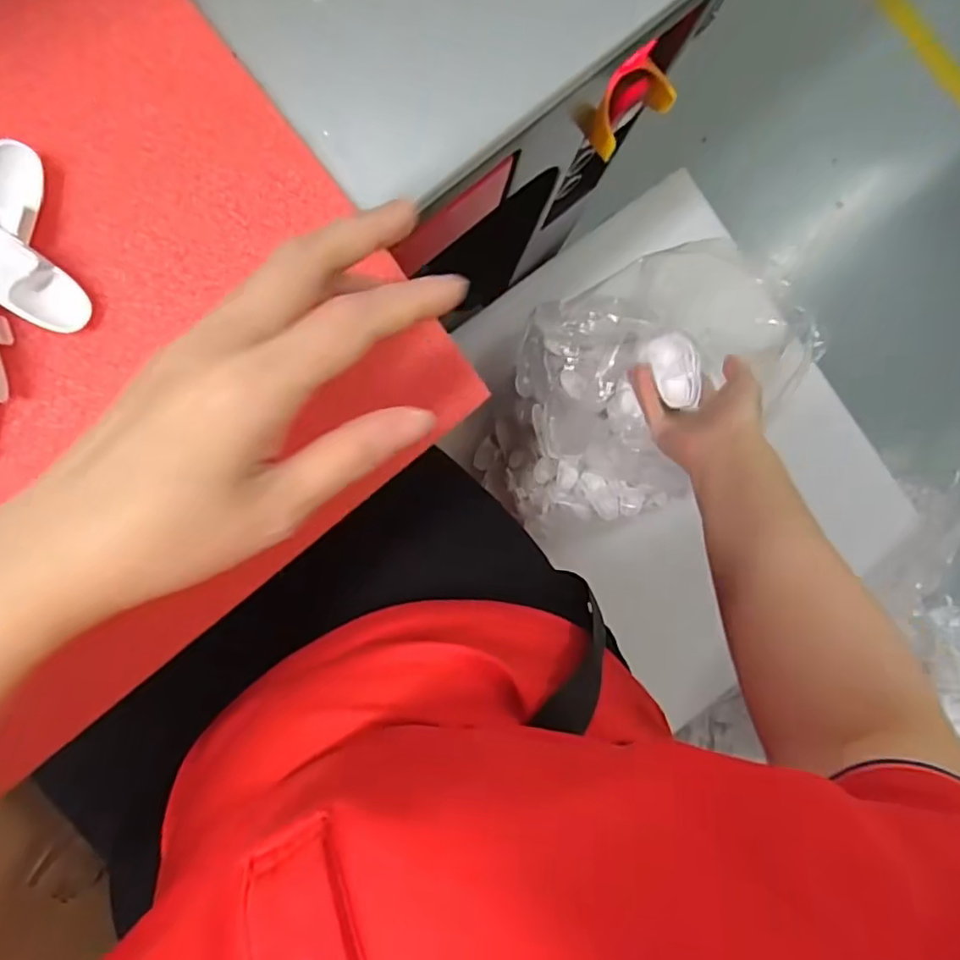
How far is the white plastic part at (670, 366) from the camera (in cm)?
51.8
